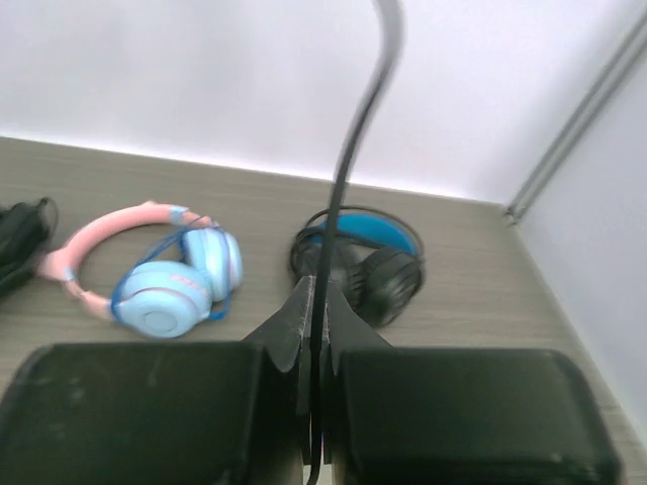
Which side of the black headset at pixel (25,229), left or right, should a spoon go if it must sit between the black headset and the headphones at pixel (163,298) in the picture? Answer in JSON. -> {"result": "right"}
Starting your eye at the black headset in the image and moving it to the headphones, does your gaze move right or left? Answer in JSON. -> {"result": "right"}
